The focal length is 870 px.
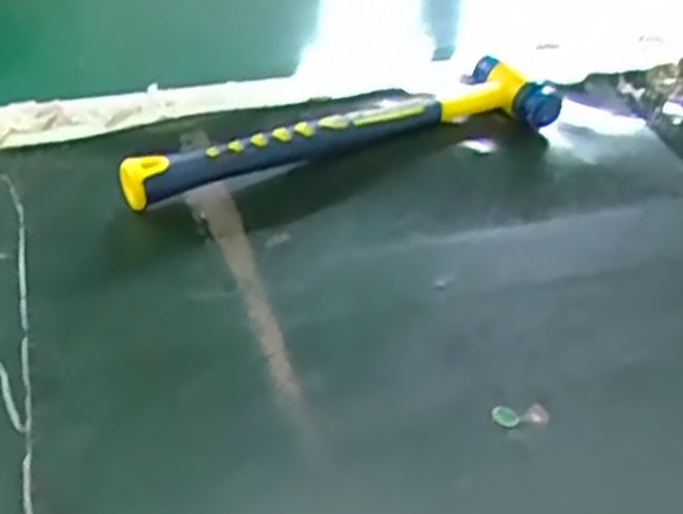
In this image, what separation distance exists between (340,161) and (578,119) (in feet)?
0.52

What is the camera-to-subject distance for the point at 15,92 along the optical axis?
1.60m

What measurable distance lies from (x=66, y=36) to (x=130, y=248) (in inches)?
45.97

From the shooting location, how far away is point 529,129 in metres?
0.49

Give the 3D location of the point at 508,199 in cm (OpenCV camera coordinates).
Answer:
(8.7, -3.0, 45.4)

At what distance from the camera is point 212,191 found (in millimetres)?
431

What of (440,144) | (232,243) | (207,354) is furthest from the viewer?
(440,144)

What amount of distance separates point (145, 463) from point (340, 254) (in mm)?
139

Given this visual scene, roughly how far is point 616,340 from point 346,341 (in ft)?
0.40

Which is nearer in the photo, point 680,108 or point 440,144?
point 440,144

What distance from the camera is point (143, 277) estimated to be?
0.39m

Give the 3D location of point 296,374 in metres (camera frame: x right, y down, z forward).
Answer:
(-0.019, 0.049, 0.358)

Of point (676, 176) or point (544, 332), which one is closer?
point (544, 332)

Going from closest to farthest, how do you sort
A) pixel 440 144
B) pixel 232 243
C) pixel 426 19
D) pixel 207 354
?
pixel 207 354
pixel 232 243
pixel 440 144
pixel 426 19

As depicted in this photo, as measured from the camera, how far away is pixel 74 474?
0.31 m

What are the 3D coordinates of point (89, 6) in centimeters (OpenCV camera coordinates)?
(-40.4, -40.1, 137.5)

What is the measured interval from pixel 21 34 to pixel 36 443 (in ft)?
4.35

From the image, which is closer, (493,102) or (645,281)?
(645,281)

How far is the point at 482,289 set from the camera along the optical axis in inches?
15.50

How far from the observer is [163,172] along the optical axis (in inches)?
16.36

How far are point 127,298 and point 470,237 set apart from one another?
168mm

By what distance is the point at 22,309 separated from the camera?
371 mm

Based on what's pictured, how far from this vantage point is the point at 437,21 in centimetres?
124.7
